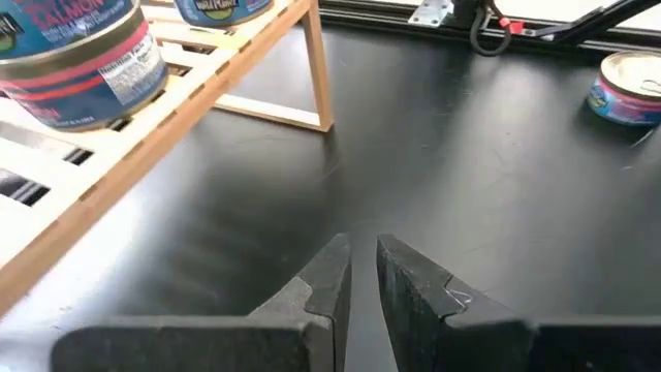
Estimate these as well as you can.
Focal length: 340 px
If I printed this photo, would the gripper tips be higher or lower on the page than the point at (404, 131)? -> Lower
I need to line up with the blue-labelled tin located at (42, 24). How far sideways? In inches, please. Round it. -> 5 in left
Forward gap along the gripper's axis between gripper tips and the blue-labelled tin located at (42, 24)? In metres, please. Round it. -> About 0.06 m
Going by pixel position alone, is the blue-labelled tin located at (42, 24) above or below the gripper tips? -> Above
